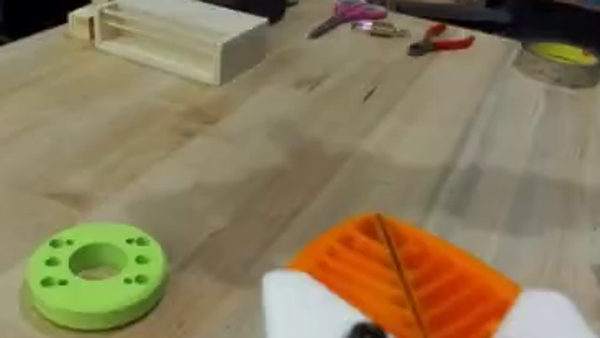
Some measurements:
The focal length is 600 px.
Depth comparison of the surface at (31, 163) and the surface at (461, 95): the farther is the surface at (461, 95).
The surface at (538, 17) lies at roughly 204.4 cm from the camera.
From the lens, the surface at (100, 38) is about 73.0 cm away.
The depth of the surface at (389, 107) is 68.1 cm.
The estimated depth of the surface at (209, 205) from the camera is 47.8 cm.
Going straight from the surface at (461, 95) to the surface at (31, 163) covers 48.8 cm.
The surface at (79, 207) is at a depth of 45.2 cm.
